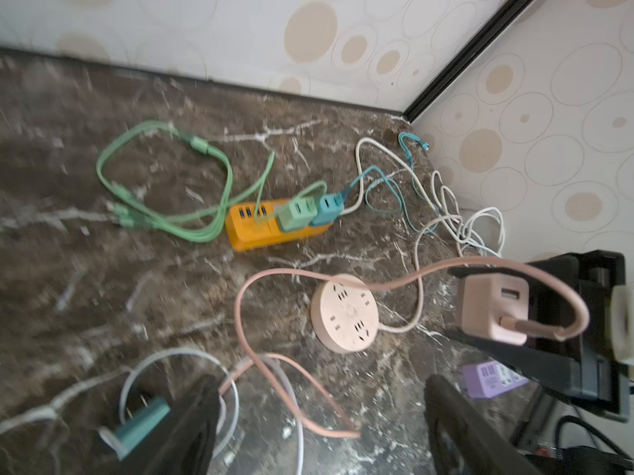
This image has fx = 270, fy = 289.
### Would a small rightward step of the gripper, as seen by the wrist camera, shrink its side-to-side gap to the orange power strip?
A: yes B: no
B

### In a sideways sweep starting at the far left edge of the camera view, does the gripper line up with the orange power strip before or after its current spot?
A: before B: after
A

